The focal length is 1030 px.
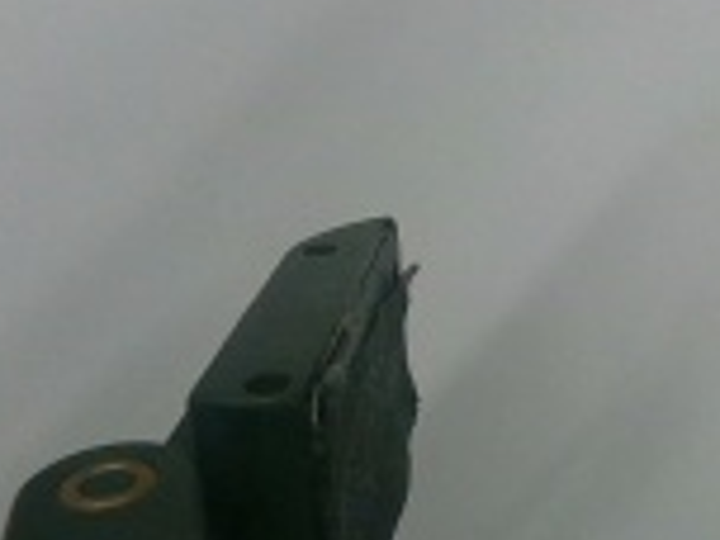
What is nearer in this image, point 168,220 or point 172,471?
point 172,471

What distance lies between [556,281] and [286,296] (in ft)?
0.262

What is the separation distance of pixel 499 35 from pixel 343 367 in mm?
108

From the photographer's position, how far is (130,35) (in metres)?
0.180

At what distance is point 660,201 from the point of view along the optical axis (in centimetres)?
16.9

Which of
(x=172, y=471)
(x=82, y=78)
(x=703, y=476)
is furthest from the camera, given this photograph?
(x=82, y=78)

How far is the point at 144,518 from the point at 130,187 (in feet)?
0.349

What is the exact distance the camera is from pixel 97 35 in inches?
7.11

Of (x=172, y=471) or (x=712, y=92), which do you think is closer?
(x=172, y=471)

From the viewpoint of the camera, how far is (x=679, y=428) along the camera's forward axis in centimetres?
16.0

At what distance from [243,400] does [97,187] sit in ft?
0.339

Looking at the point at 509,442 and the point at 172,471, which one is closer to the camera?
the point at 172,471

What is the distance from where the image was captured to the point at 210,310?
0.169 m

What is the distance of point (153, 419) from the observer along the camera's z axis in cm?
16.5

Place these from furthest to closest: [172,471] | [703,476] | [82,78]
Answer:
[82,78] → [703,476] → [172,471]

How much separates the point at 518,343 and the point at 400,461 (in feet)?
0.223

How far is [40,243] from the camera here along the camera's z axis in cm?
17.3

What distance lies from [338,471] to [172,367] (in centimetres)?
8.9

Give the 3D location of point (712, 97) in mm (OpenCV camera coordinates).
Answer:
(62, -31, 173)

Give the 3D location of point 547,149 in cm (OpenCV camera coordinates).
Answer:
(3.2, -2.0, 17.2)

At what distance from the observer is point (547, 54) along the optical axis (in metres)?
0.176

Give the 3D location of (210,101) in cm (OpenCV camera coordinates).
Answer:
(-2.3, -2.7, 17.7)

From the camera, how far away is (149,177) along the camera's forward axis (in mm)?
174
